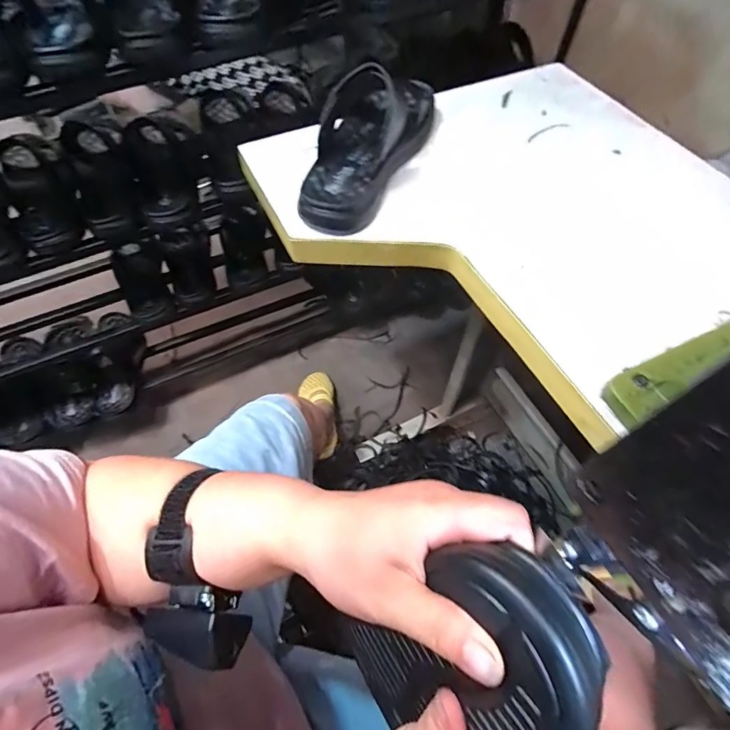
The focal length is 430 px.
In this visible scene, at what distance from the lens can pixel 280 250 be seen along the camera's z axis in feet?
3.297

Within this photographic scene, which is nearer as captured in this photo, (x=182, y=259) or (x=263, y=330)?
(x=182, y=259)

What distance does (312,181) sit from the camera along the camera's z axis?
0.486m

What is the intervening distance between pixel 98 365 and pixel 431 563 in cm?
109.1

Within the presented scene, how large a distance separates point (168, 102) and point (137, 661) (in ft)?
4.290

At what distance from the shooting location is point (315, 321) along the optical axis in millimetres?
1185

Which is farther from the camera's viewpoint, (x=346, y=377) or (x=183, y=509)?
(x=346, y=377)

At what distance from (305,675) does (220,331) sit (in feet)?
3.006

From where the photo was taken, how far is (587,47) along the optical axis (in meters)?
0.776

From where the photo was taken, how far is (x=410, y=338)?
1.244 m

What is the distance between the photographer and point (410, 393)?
116.3cm

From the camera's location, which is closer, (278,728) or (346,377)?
(278,728)

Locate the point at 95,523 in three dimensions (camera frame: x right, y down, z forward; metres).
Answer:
(-0.176, 0.104, 0.279)

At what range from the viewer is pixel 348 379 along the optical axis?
1.213 meters

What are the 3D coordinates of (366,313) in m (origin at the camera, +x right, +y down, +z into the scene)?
(0.005, -0.147, 1.224)

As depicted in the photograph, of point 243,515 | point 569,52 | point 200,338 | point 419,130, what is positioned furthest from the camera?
point 200,338

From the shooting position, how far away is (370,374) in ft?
3.991

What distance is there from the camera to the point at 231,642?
0.267 m

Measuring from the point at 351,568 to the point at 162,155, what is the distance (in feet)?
2.803

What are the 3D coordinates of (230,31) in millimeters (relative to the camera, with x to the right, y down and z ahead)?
(-169, -420, 537)

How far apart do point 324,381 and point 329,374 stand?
2.77 inches

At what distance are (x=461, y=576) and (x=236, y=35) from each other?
0.670m

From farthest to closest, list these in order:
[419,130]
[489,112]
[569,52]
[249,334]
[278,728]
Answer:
[249,334] > [569,52] > [489,112] > [419,130] > [278,728]
